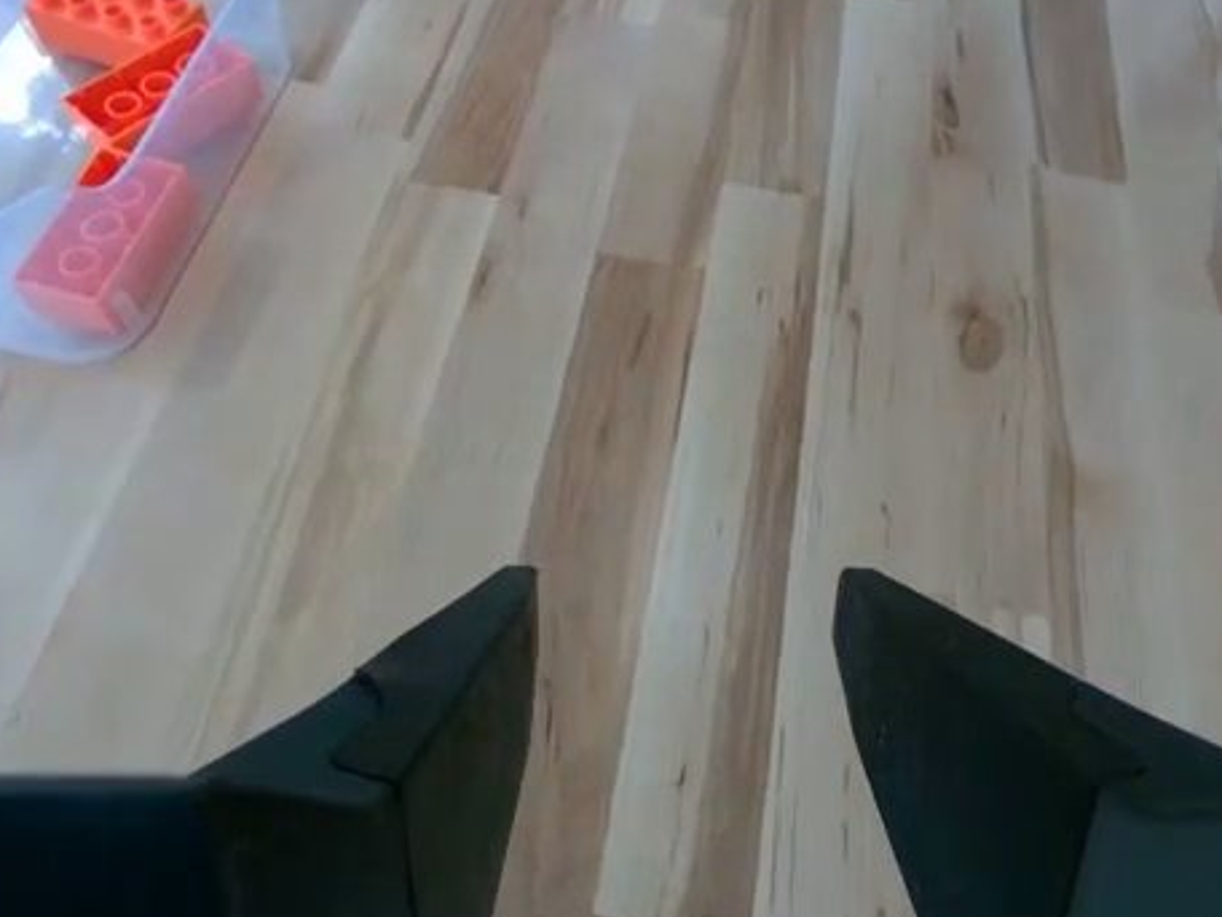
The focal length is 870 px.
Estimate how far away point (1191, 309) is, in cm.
34.4
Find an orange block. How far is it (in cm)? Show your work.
Position in the image: (89, 280)
Edge pixels: (62, 323), (172, 165)
Apparent span = sqrt((172 - 62)**2 + (323 - 165)**2) = 193 px
True span ~ 6.5 cm
Depth = focal length * true span / apparent span = 870 * 6.5 / 193 = 29.3 cm
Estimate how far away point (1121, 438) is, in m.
0.31
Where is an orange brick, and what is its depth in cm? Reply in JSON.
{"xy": [100, 14], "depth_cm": 34.7}
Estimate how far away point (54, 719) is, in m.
0.25
